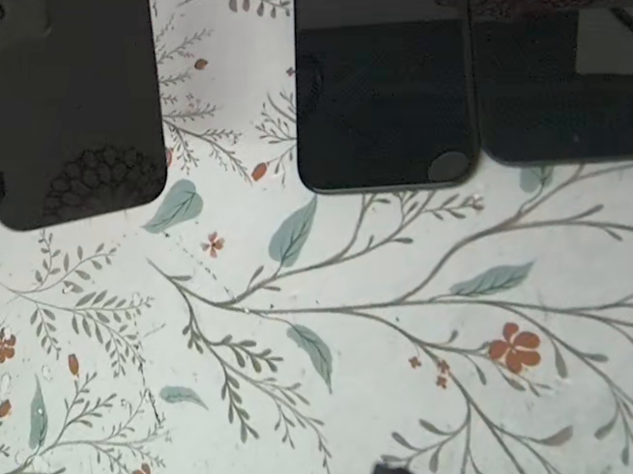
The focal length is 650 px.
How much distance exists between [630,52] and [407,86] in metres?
0.075

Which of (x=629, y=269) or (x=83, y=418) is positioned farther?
(x=83, y=418)

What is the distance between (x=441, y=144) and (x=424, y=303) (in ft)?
0.188

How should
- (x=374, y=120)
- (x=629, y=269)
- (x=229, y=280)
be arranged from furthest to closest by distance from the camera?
1. (x=229, y=280)
2. (x=374, y=120)
3. (x=629, y=269)

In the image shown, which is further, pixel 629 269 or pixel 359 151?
pixel 359 151

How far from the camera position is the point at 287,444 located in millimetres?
278

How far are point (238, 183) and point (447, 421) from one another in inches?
4.76

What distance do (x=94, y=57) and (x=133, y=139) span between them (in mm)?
34

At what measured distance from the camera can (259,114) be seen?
0.970ft

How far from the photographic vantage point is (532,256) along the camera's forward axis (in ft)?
0.844

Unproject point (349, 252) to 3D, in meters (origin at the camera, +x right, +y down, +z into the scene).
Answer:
(0.011, 0.004, 0.277)

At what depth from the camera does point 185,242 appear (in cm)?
30.1

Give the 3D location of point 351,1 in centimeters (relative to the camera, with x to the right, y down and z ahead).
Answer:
(1.4, -9.6, 27.8)

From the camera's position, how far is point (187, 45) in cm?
31.1

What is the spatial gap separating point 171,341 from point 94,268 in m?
0.056

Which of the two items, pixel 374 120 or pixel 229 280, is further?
pixel 229 280

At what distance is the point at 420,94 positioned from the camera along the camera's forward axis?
267 millimetres

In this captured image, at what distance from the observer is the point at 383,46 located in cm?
27.3

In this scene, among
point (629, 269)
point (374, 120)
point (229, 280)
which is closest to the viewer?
point (629, 269)

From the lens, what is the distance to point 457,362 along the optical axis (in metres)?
0.262

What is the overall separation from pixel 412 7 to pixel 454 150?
0.192 feet

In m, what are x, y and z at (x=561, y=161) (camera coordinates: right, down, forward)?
(0.084, -0.027, 0.251)

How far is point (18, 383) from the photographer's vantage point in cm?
32.4
